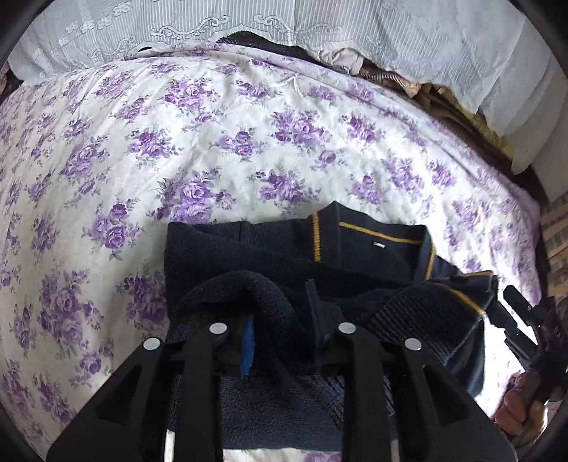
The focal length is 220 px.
[request] Report the depth value at pixel column 271, row 107.
[reply] 10.0 inches
[request] Report the depth value at pixel column 402, row 134.
[reply] 10.8 inches
[request] Report the depth value at pixel column 106, row 209.
[reply] 6.0 inches
[request] Report the depth value at pixel column 342, row 262.
[reply] 7.4 inches
[request] Report the depth value at pixel column 354, row 292.
[reply] 6.8 inches
[request] Report the depth value at pixel column 236, row 325.
[reply] 3.4 inches
[request] Depth to pixel column 212, row 71, please.
[reply] 9.9 inches
[request] For the log: distance between pixel column 106, row 209 and pixel column 402, row 134?
[reply] 15.4 inches
